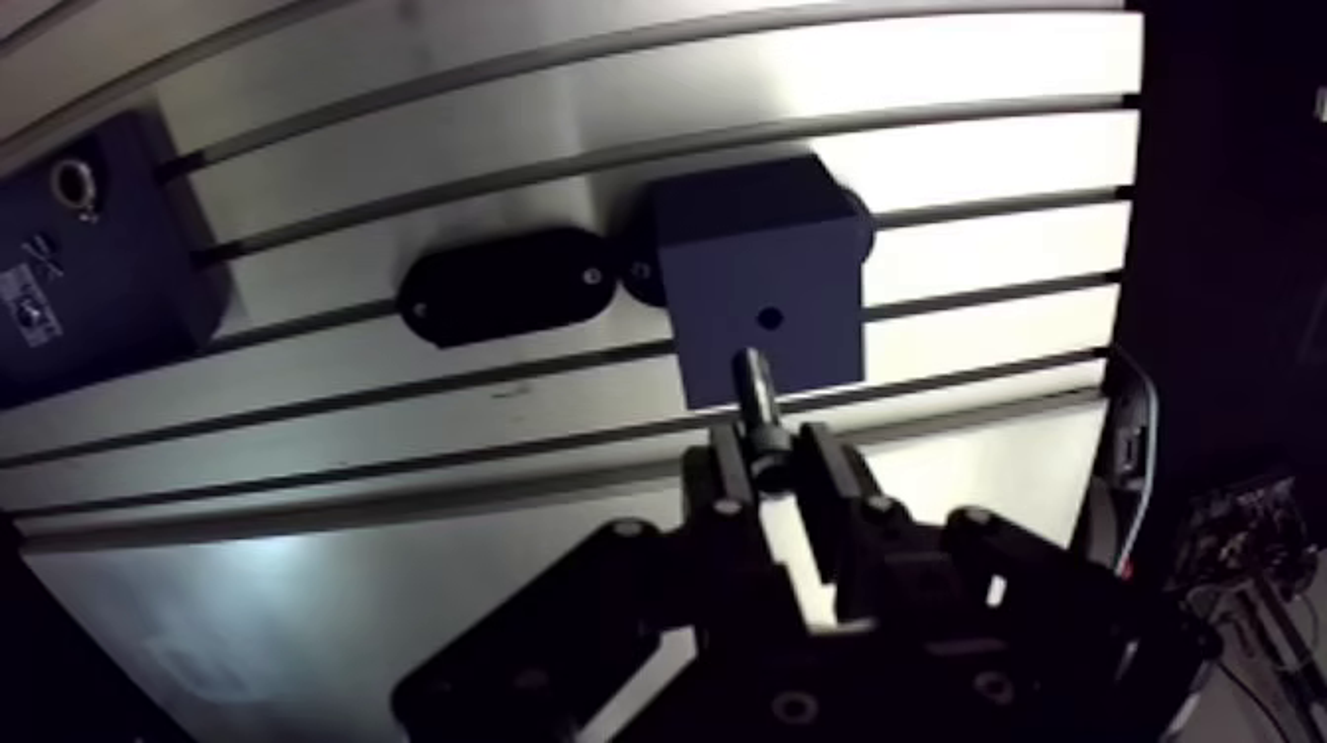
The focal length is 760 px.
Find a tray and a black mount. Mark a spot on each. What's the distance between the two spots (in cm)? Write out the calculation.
Tray: at (101, 238), depth ≈ 32.0 cm
Black mount: at (506, 287), depth ≈ 33.5 cm
Difference in the image plane ≈ 22.5 cm
Depth difference = 33.5 − 32.0 = 1.5 cm
Total distance = √(difference in the image plane² + depth difference²) = √(22.5² + 1.5²) = 22.5 cm
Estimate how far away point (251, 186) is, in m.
0.32
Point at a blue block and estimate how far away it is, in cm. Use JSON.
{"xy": [761, 257], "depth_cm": 26.9}
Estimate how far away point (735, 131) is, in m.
0.32
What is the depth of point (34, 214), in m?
0.31
